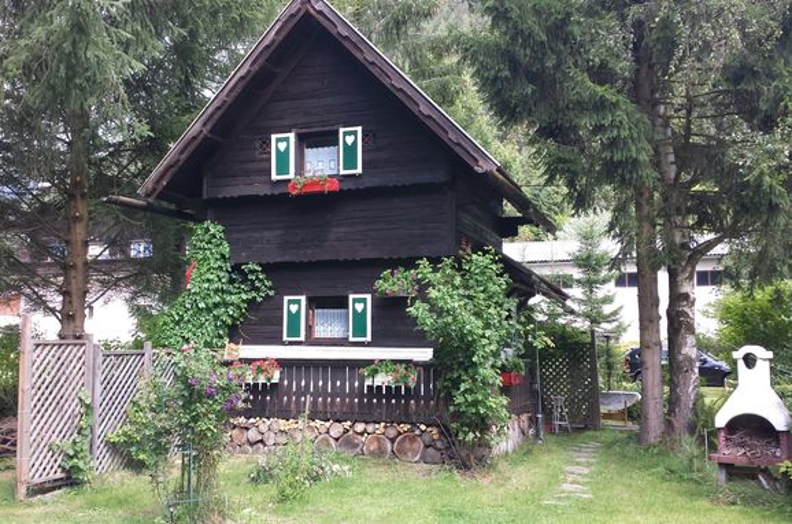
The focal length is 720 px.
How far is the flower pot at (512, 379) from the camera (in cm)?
1150.4
